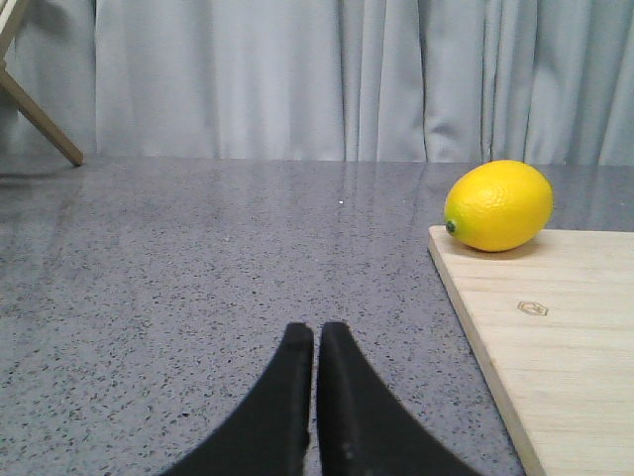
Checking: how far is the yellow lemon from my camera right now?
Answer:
About 13.6 in
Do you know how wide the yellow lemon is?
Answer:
About 3.1 in
